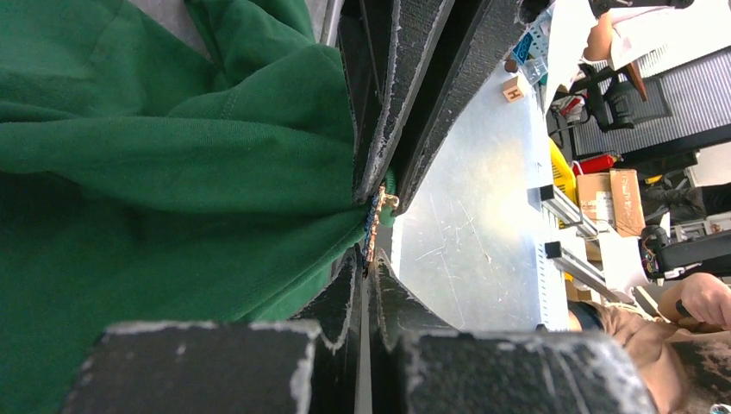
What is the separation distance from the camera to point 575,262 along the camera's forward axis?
0.690 metres

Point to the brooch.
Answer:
(377, 220)

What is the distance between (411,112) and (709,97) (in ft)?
14.384

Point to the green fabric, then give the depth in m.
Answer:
[172, 172], 0.168 m

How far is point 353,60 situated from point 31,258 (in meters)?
0.182

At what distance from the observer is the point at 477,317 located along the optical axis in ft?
1.483

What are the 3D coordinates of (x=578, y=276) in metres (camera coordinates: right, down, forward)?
(0.412, 0.135, 0.736)

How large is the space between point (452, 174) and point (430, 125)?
0.381m

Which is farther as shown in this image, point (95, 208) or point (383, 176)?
point (95, 208)

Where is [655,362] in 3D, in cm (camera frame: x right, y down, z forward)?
(61.1, 33.2, 79.3)

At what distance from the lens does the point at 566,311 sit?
0.661m

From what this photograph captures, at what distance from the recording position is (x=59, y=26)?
0.686ft

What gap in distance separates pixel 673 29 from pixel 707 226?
12.984 ft

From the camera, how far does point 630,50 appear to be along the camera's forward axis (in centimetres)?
123.4

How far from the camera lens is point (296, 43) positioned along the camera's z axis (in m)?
0.274

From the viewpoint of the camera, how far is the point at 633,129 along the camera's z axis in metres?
3.568

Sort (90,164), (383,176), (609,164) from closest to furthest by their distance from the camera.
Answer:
(383,176)
(90,164)
(609,164)

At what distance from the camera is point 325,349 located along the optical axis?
39 millimetres

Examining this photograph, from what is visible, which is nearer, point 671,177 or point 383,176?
point 383,176
